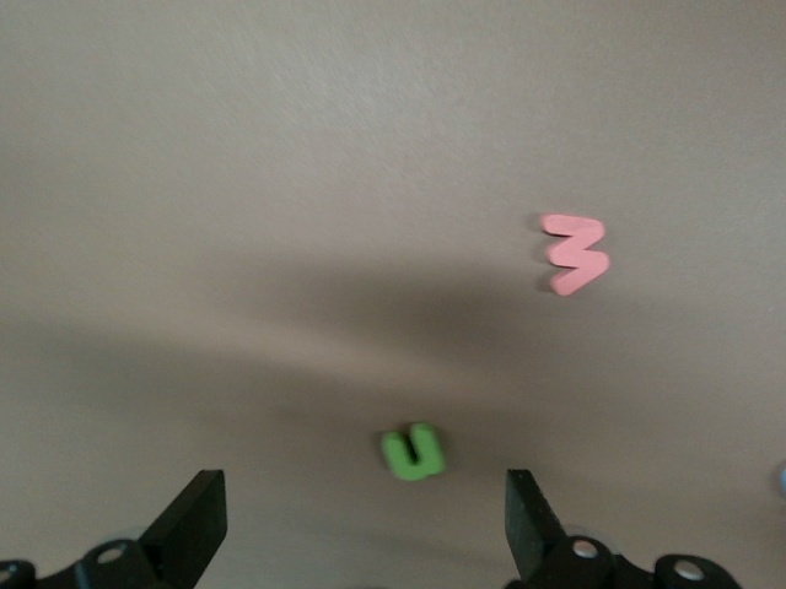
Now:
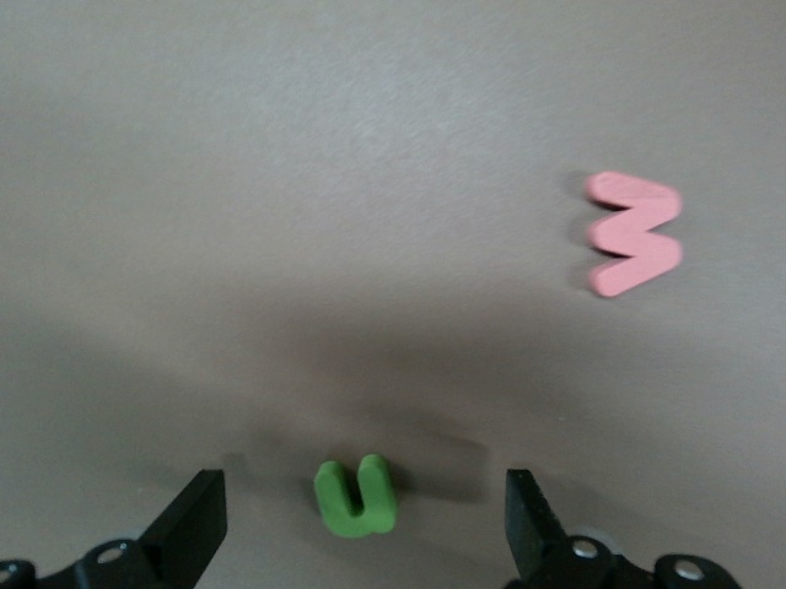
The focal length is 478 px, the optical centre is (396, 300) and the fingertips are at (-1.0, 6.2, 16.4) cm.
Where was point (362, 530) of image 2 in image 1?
[421, 474]
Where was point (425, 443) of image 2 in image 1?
[457, 409]
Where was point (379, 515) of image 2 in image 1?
[432, 463]
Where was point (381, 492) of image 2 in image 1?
[431, 447]
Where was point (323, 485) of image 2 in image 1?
[389, 447]
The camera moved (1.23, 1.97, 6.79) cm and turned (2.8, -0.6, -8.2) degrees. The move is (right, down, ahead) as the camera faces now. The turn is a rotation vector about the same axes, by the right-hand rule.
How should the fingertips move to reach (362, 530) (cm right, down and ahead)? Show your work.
Same point in image 1: (421, 474)
Lens distortion: small
Corrected for the turn = (421, 474) rotated by (-2.8, 0.6, 8.2) degrees = (399, 503)
Disparity in x = 399 - 362 = 37 px
Pixels from centre = 399 - 396 = 3 px
Depth = (focal length * move right - pixels from centre * move ahead) / disparity = (478 * 1.23 - 3 * 6.79) / 37 = (587.94 - 20.37) / 37 = 567.57 / 37 = 15.3 cm
Right of the camera = (x - centre x) * depth / focal length = (362 - 396) * 15.3 / 478 = -1.1 cm
Down from the camera = (y - centre y) * depth / focal length = (530 - 300) * 15.3 / 478 = 7.4 cm
From the fingertips = (right, down, depth) - fingertips = (-1.1, 7.4, 15.3) - (-1.0, 6.2, 16.4) = (-0.1, 1.2, -1.1) cm
Is that point where the fingertips would close? maybe
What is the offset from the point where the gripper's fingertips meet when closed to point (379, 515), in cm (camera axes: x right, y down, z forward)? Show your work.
Same point in image 1: (432, 463)
Lens distortion: small
Corrected for the turn = (432, 463) rotated by (-2.8, 0.6, 8.2) degrees = (412, 493)
Disparity in x = 412 - 379 = 33 px
Pixels from centre = 412 - 396 = 16 px
Depth = (focal length * move right - pixels from centre * move ahead) / disparity = (478 * 1.23 - 16 * 6.79) / 33 = (587.94 - 108.64) / 33 = 479.3 / 33 = 14.5 cm
Right of the camera = (x - centre x) * depth / focal length = (379 - 396) * 14.5 / 478 = -0.5 cm
Down from the camera = (y - centre y) * depth / focal length = (515 - 300) * 14.5 / 478 = 6.5 cm
From the fingertips = (right, down, depth) - fingertips = (-0.5, 6.5, 14.5) - (-1.0, 6.2, 16.4) = (0.5, 0.3, -1.9) cm
Is that point where the fingertips would close? yes
